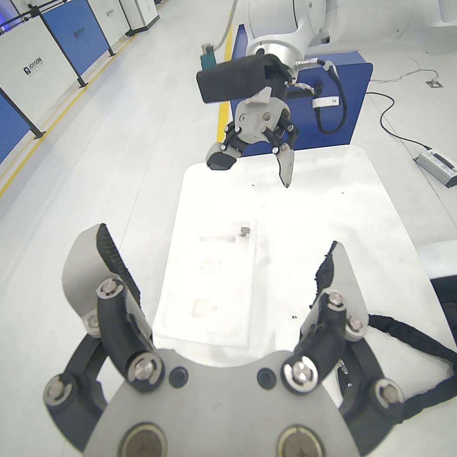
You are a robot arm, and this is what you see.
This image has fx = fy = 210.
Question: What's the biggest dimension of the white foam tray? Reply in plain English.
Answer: A ruler laid along the white foam tray would read about 29.0 cm.

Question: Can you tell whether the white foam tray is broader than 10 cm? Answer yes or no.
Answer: Yes

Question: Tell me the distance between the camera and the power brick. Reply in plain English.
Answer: The power brick has a depth from the camera of 114.4 cm.

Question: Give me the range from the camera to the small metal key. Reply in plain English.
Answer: The range from the camera to the small metal key is 52.2 cm.

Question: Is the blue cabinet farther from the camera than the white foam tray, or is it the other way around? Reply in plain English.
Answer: Comparing the blue cabinet with the white foam tray, the object at greater depth is the blue cabinet.

